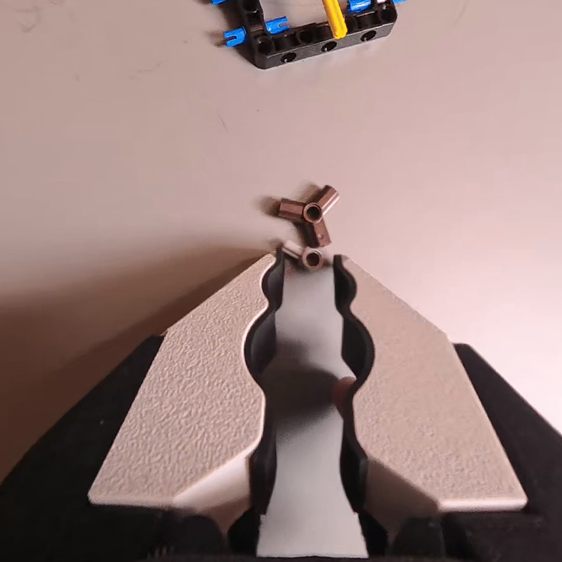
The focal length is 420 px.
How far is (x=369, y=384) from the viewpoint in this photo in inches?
3.22

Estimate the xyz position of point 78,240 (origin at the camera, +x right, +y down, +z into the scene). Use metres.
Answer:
(-0.069, -0.013, 0.154)

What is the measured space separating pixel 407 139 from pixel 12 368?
0.16 metres

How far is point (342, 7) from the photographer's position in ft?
0.55

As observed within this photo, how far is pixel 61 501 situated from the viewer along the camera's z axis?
6.4 cm

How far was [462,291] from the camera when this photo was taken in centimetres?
15.9

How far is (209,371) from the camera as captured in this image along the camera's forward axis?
87 mm

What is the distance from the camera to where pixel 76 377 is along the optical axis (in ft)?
0.49

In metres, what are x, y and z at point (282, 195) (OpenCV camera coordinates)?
(0.002, -0.031, 0.159)

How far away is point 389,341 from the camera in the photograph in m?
0.09

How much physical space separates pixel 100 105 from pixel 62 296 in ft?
0.23

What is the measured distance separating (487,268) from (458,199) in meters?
0.03

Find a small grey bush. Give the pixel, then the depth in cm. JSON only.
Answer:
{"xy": [308, 257], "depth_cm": 15.6}

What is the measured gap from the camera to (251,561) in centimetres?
5.3

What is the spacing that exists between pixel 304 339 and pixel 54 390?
0.09 metres

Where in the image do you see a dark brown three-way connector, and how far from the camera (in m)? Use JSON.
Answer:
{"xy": [308, 211], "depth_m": 0.156}
